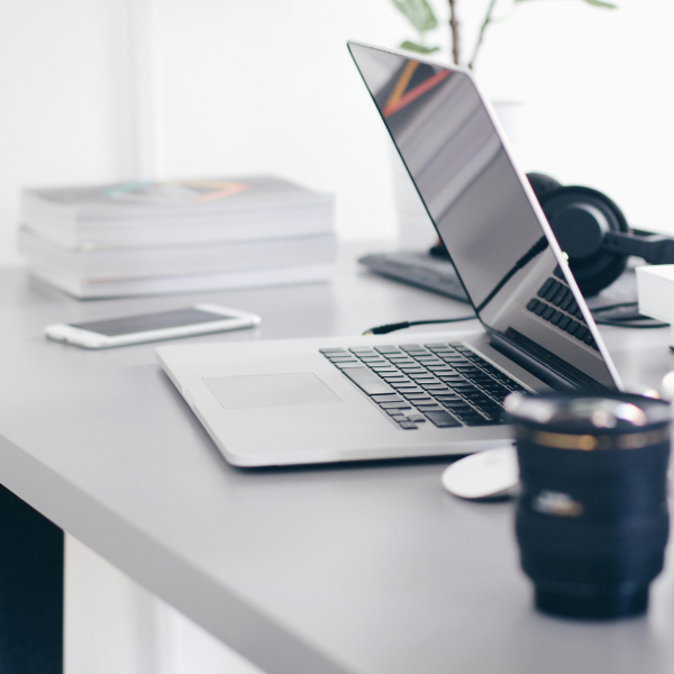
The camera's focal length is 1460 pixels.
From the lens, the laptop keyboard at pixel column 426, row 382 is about 94.5 cm away.
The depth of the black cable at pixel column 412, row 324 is 115.2 cm.
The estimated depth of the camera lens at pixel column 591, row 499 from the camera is 65.5 cm.
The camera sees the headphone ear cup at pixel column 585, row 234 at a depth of 121.7 cm.
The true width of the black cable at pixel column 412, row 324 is 0.4 cm.
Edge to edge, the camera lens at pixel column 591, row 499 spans 6.6 cm.
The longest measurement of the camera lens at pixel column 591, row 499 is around 10.0 cm.
